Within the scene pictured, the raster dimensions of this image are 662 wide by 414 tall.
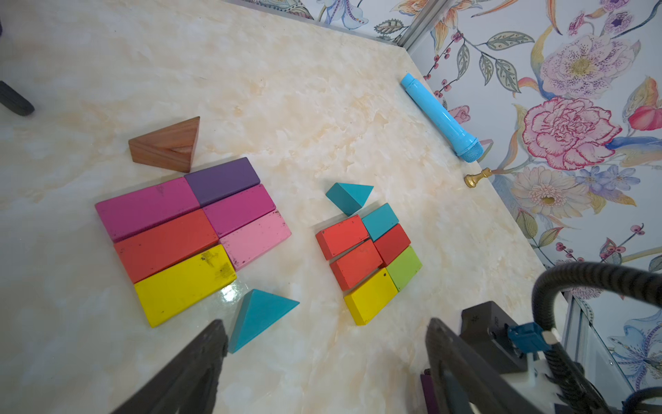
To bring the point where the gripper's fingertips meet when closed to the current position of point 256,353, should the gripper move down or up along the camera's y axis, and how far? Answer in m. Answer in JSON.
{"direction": "down", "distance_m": 0.063}

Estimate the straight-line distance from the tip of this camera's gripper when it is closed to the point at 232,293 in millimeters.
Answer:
130

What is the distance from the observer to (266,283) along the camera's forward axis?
21.2 centimetres

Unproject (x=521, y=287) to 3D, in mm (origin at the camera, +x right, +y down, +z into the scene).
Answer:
(370, 154, 444)

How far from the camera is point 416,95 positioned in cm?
51.5

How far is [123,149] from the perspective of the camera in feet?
0.647

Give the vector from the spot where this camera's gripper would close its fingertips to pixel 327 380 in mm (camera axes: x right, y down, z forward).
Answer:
(0, 97, 110)

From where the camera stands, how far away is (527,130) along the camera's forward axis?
53.9 centimetres

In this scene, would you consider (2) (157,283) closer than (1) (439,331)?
No

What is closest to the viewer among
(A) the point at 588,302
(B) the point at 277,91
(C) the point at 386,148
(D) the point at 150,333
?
(D) the point at 150,333

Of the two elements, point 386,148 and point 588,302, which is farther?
point 588,302

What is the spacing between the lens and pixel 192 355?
74 millimetres

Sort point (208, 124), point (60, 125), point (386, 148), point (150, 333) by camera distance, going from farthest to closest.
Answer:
1. point (386, 148)
2. point (208, 124)
3. point (60, 125)
4. point (150, 333)

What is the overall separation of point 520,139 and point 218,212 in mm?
673

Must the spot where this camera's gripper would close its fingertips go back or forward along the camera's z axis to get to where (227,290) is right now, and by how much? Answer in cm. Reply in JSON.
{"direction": "forward", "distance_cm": 9.8}

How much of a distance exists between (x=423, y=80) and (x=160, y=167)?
64.4 cm

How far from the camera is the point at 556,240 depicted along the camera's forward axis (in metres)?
0.549

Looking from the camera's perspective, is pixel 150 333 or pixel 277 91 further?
pixel 277 91

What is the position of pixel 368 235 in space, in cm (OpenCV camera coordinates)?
(4.8, 3.8, 27.9)

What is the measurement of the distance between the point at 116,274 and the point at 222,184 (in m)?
0.095

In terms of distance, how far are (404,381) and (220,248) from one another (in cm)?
22.4

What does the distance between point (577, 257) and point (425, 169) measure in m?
0.437

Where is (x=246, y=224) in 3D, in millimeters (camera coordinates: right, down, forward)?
(-73, 20, 210)

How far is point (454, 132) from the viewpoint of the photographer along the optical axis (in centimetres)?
50.6

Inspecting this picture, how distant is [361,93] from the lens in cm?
43.1

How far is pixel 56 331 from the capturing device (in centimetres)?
14.0

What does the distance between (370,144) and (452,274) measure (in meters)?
0.228
